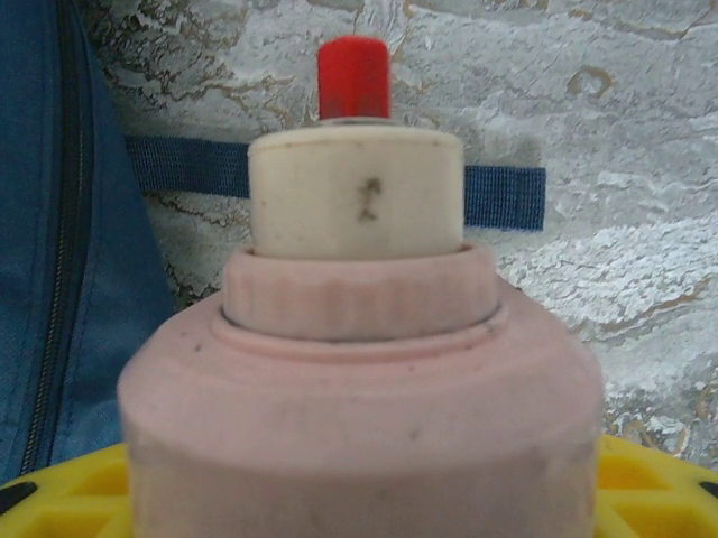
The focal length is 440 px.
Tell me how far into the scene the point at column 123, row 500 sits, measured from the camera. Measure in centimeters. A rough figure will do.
6 centimeters from the camera.
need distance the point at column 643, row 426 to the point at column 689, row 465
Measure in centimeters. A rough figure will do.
I'd say 12 centimeters.
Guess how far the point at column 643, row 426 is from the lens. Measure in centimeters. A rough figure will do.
That's 17 centimeters.
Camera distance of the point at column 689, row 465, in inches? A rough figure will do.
Looks like 3 inches.
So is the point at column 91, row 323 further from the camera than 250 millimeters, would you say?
No
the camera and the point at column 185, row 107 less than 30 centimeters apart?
Yes
